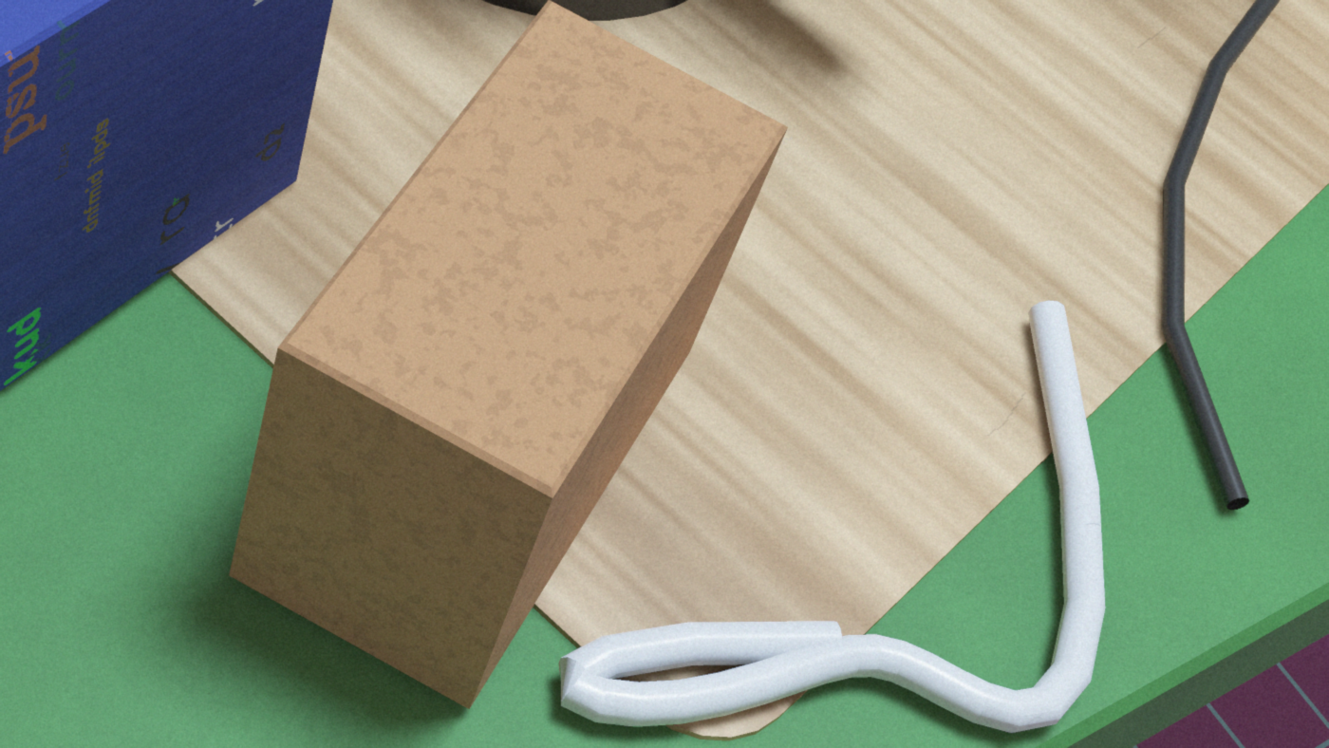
Q: quick check: the box at (496,350) or the spot at pixel (790,608) closer to cam?
A: box at (496,350)
Q: How far is the spot at pixel (536,533) from me, looking through this camera, in m? Digits only.
A: 0.308
Q: Estimate the camera's range to the spot at pixel (675,236). Give it in m. Digits only.
A: 0.331
Q: depth from camera for the spot at pixel (750,680)
Give it in m. Digits only.
A: 0.352
Q: closer one? the spot at pixel (130,344) / the spot at pixel (437,523)
A: spot at pixel (437,523)
